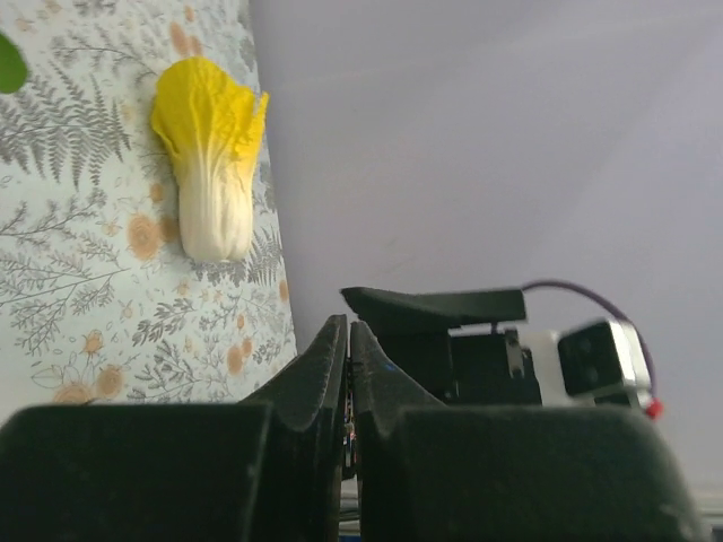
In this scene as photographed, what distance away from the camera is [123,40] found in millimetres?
431

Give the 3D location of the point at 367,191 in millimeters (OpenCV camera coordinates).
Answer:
(27, -149, 790)

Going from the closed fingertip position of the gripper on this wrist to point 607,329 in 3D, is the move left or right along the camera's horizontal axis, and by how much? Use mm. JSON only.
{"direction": "right", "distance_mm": 150}

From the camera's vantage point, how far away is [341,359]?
0.104 m

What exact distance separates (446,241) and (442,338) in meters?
0.505

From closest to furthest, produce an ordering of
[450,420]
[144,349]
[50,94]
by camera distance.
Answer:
[450,420] < [50,94] < [144,349]

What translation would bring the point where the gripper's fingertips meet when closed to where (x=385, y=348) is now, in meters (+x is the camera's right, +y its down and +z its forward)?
(0.023, 0.031, 0.147)

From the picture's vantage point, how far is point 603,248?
724mm

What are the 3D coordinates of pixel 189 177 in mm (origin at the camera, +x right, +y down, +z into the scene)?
(-170, -101, 460)

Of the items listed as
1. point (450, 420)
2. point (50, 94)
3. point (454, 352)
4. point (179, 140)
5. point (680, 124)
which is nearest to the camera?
point (450, 420)

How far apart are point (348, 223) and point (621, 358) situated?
597 mm

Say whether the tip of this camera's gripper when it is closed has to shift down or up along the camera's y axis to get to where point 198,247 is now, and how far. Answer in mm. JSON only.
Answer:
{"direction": "up", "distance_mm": 47}

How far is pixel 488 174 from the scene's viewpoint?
2.451 feet

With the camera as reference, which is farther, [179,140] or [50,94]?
[179,140]

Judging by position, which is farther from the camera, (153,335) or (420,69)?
(420,69)

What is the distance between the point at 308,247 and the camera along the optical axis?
820 mm

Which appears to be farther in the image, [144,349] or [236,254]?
[236,254]

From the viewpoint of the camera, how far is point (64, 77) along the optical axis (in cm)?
35.8

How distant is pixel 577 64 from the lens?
69.9cm

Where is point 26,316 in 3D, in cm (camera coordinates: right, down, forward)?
(-22.7, 2.9, 30.5)

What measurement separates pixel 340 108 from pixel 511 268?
0.407 m

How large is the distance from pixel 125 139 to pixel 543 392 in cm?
42.1

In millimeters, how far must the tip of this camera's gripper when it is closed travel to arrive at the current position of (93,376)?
301

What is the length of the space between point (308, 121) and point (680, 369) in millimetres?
759

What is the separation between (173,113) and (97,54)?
0.257 feet

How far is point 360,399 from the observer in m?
0.081

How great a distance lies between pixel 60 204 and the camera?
13.45 inches
